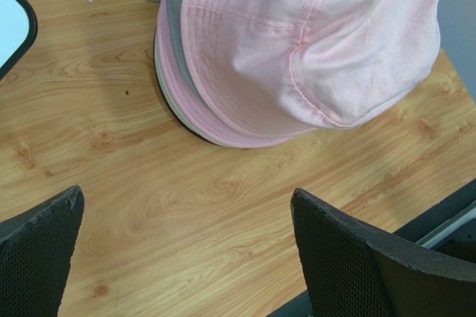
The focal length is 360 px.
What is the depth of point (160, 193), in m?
0.44
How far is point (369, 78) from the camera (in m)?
0.26
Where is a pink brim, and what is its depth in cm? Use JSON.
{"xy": [211, 125], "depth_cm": 40.6}
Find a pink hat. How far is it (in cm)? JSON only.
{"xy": [311, 40], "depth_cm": 25.1}
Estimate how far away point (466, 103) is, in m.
0.68
